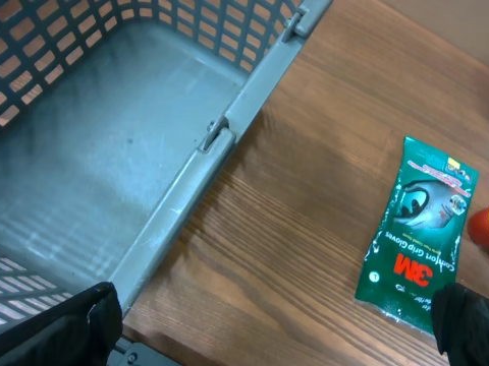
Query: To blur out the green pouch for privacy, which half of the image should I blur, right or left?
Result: right
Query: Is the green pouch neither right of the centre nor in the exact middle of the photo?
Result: no
